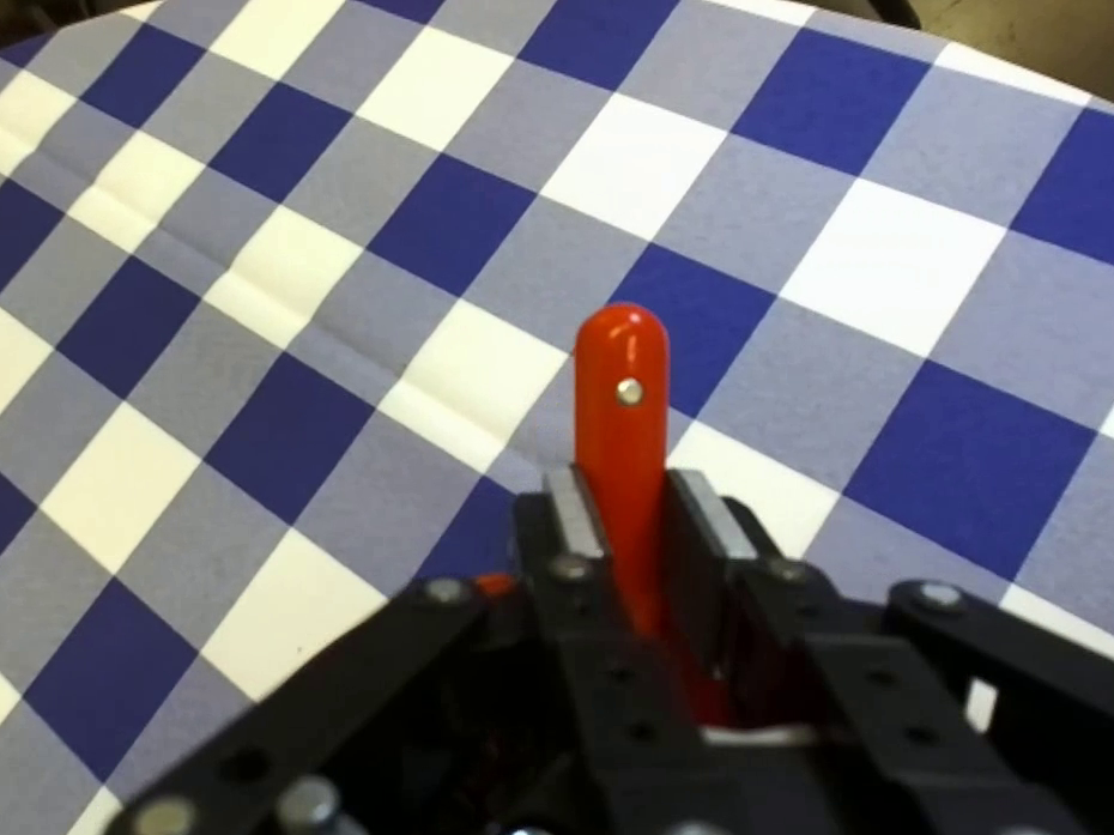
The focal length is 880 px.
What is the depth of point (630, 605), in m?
0.17
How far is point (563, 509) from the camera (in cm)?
15.1
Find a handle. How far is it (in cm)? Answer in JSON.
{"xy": [623, 370], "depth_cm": 16.0}
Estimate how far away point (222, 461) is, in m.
0.27
